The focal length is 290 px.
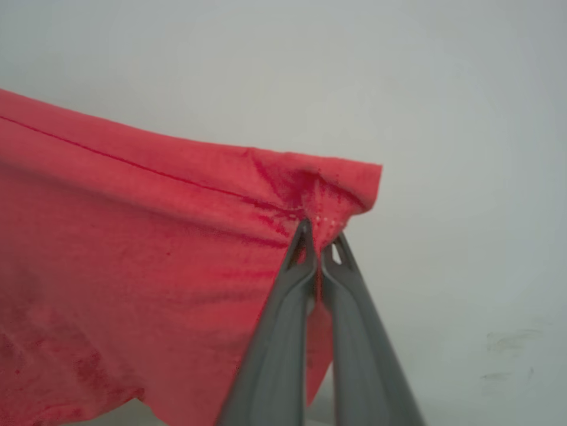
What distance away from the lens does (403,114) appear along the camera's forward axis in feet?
1.048

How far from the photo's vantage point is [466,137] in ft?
1.037

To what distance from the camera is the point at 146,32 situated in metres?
0.334

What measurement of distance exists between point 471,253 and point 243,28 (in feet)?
1.339

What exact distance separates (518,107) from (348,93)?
20.4 centimetres

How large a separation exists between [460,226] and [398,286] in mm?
128

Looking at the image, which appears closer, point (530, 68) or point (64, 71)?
point (530, 68)

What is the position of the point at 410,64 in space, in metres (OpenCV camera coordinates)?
(0.140, -0.164, 0.300)

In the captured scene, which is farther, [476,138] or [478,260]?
[478,260]

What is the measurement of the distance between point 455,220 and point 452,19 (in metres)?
0.241

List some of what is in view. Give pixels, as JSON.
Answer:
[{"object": "cloth", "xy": [86, 248]}]

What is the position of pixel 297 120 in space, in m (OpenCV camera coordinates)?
(0.018, -0.112, 0.344)

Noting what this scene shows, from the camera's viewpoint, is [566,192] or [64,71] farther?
[64,71]

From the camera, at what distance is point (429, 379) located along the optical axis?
19.54 inches

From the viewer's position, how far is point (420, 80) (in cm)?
30.3

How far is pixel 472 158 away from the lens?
324 mm

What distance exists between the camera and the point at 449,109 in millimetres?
309

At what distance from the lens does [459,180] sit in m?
0.339
